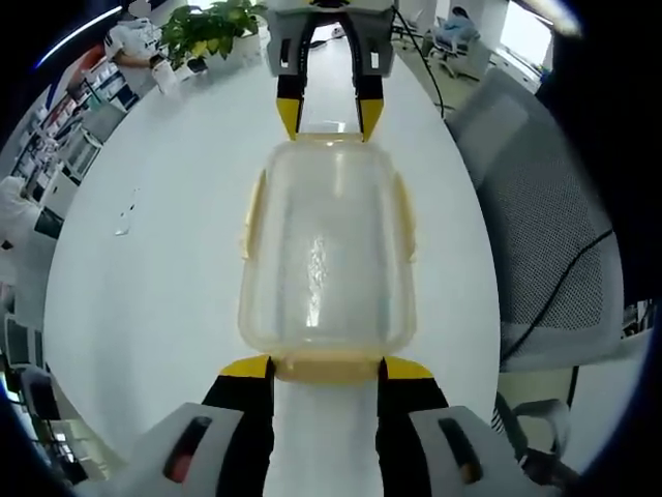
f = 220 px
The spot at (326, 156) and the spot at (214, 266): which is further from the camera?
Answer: The spot at (214, 266)
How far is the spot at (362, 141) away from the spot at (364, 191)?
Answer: Roughly 4.7 centimetres
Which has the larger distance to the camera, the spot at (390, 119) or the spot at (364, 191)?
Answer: The spot at (390, 119)
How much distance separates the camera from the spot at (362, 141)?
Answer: Roughly 17.9 centimetres
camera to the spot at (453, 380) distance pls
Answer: Roughly 18.2 centimetres
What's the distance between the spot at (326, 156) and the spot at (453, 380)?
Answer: Roughly 26.9 centimetres
